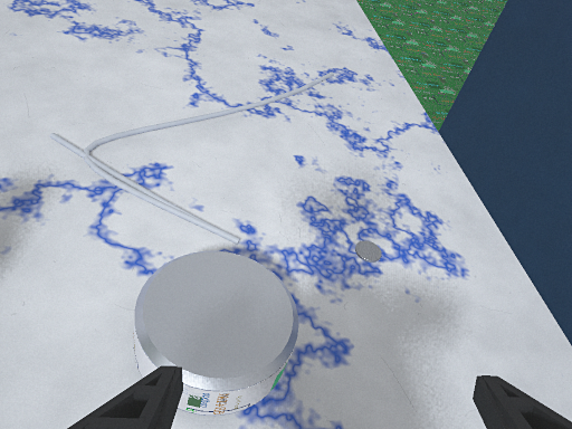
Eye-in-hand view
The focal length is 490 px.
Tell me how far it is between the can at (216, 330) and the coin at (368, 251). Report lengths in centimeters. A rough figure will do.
15 centimetres

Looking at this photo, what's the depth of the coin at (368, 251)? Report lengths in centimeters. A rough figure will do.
35 centimetres

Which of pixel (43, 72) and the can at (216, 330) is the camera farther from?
pixel (43, 72)

